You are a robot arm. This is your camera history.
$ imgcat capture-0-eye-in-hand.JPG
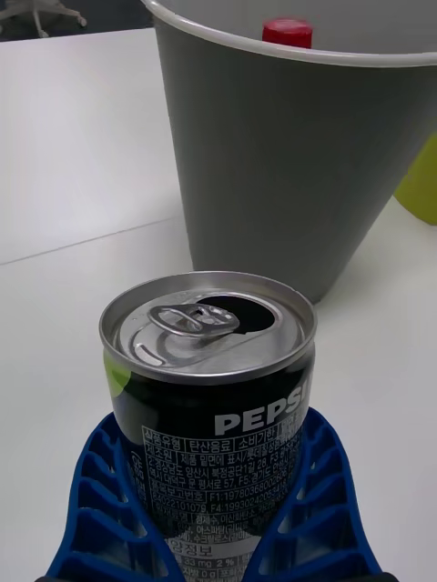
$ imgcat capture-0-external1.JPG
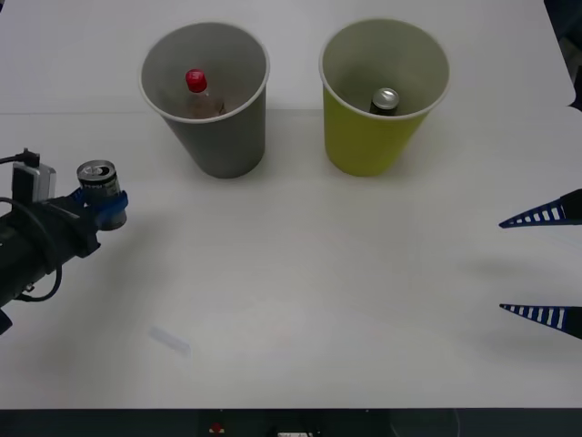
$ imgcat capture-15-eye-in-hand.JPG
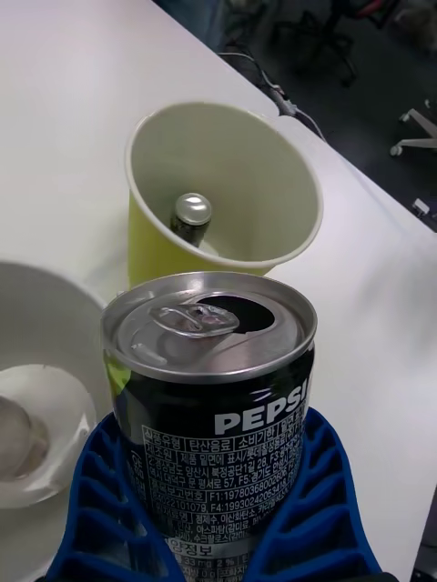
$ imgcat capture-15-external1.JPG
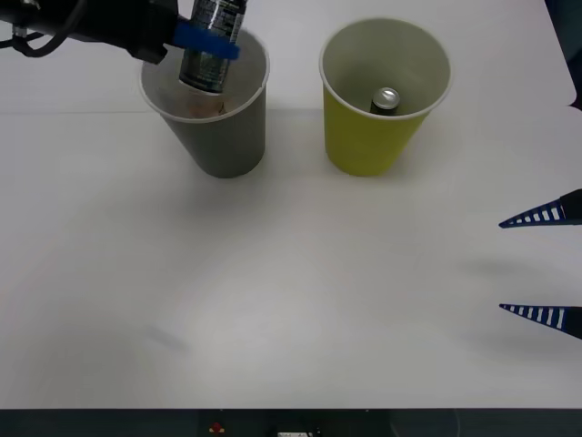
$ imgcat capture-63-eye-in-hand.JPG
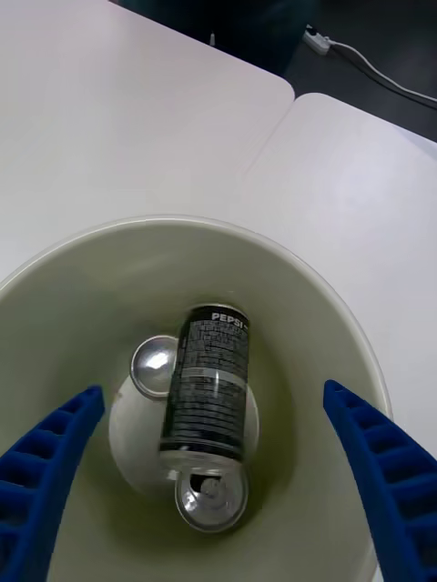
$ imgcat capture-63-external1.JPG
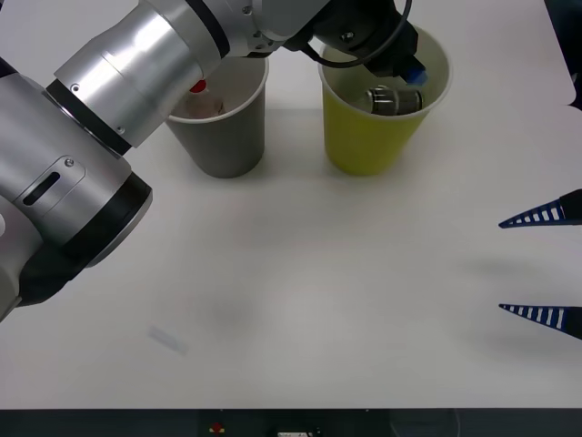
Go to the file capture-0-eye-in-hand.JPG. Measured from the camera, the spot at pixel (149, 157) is forty-nine centimetres away.
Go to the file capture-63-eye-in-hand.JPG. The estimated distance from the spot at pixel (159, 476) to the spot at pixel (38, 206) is thirty-five centimetres.
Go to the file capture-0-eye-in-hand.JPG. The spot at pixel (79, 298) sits thirty-five centimetres from the camera.
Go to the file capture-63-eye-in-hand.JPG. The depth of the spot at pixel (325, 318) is nineteen centimetres.
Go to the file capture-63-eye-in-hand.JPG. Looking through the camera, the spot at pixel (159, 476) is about thirty-five centimetres away.
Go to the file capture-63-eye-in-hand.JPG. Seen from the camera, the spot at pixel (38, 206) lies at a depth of forty-four centimetres.
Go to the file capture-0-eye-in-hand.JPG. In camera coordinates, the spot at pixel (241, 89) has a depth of eighteen centimetres.
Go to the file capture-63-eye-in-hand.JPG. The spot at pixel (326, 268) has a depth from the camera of forty-three centimetres.
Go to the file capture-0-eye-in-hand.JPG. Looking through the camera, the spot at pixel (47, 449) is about twenty-six centimetres away.
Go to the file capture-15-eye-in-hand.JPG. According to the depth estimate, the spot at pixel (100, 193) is fifty-six centimetres from the camera.
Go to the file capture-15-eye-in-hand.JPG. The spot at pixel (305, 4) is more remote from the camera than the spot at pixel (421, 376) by two hundred five centimetres.
